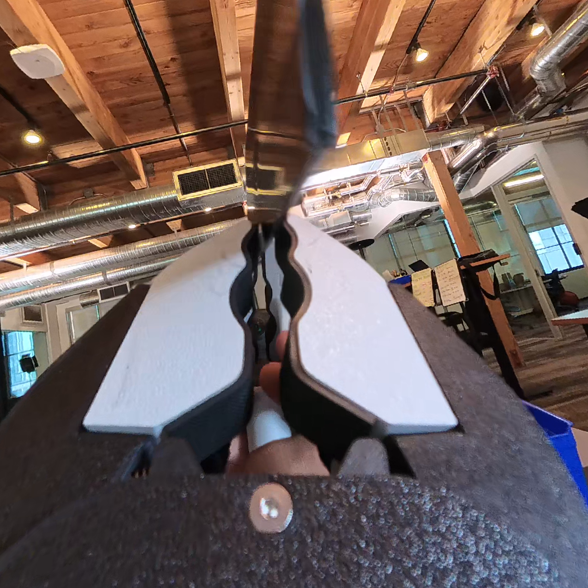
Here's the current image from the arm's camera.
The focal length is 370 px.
**Camera distance of the spot at (530,384) in m? No need to be exact.**
about 3.7 metres

**Is it the case that the spot at (142,88) is closer to the camera than the spot at (315,256)? Write 1 for yes and 0 for no.**
0

**Of the spot at (376,482) and the spot at (567,198), which has the smaller depth?**
the spot at (376,482)

**The spot at (545,105) — depth in m? No need to be exact.**
about 4.1 metres

**Can you measure the spot at (567,198) to the spot at (315,256) in m? No need to be exact.**
about 5.7 metres

